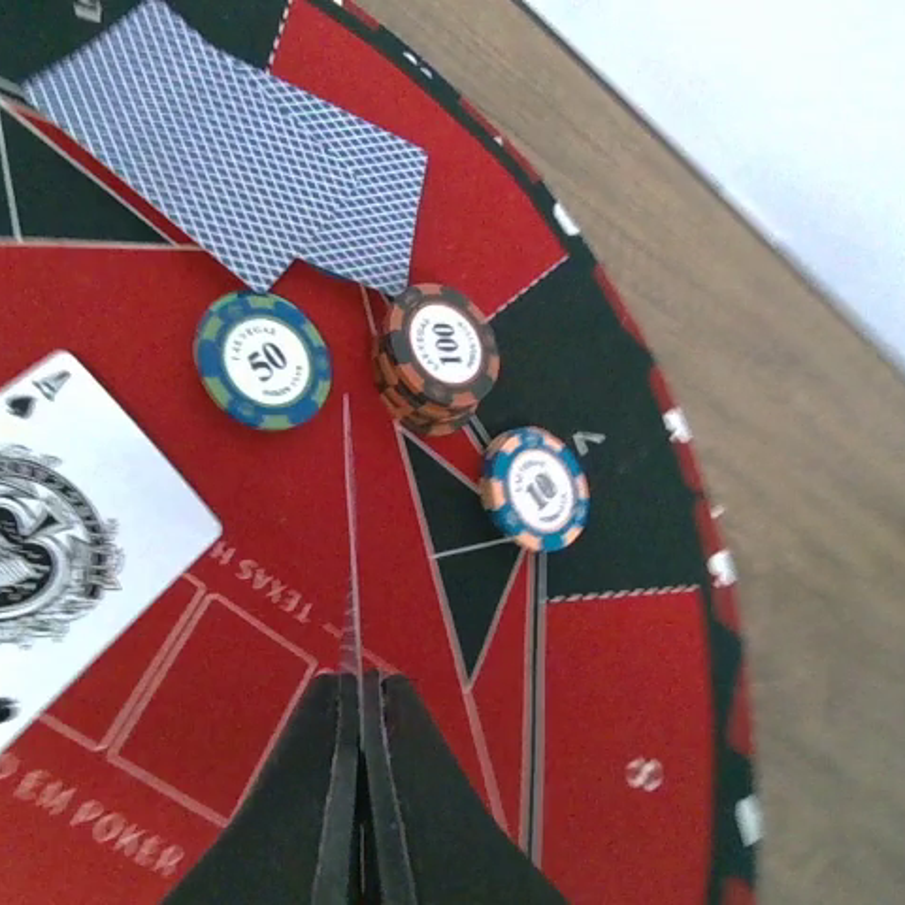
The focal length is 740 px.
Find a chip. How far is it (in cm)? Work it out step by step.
Location: (263, 359)
Edges: (210, 309), (315, 414)
Size in pixels = √((315 - 210)² + (414 - 309)²) = 148 px
Physical size ≈ 4.2 cm
Depth = focal length · physical size / size in pixels = 740 · 4.2 / 148 = 21.0 cm
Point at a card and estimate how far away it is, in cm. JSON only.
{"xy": [40, 555], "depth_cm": 17.0}
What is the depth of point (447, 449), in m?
0.239
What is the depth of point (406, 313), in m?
0.220
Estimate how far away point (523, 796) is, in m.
0.219
